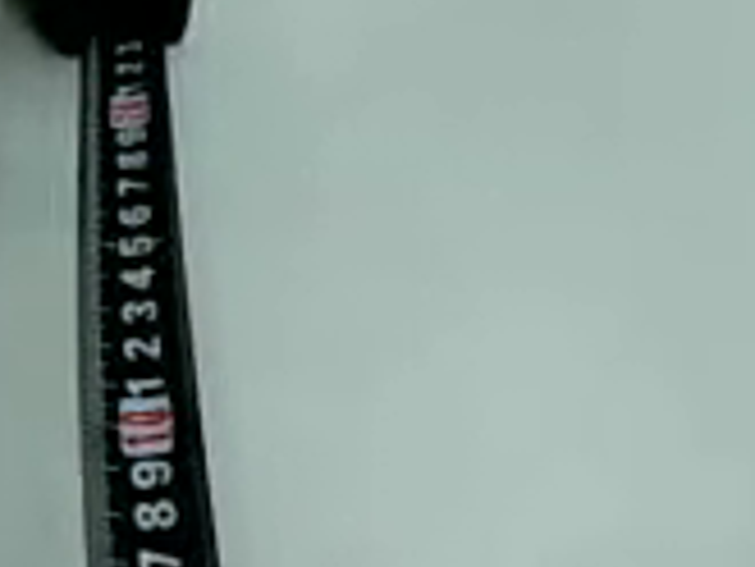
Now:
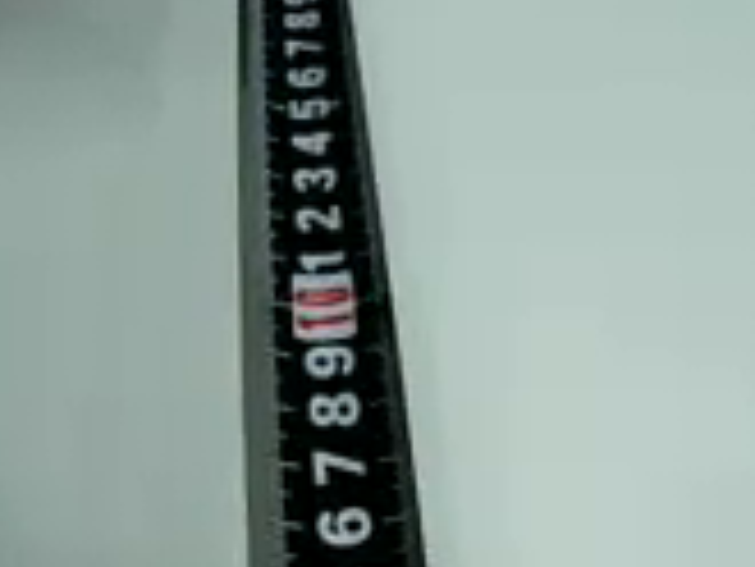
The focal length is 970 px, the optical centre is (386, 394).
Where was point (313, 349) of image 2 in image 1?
[138, 464]
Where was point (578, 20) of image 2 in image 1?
[382, 138]
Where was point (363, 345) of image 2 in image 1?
[180, 459]
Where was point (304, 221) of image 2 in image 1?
[130, 350]
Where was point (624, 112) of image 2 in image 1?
[418, 224]
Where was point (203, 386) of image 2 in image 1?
[49, 486]
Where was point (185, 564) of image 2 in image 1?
out of view
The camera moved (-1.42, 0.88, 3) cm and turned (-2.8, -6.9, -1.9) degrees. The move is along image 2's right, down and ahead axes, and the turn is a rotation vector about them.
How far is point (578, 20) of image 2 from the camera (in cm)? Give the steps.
Same point in image 1: (382, 138)
Lens distortion: too large to triangulate
Estimated depth: about 21.1 cm
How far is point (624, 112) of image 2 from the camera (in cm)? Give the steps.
Same point in image 1: (418, 224)
Lens distortion: too large to triangulate
Estimated depth: about 19.8 cm
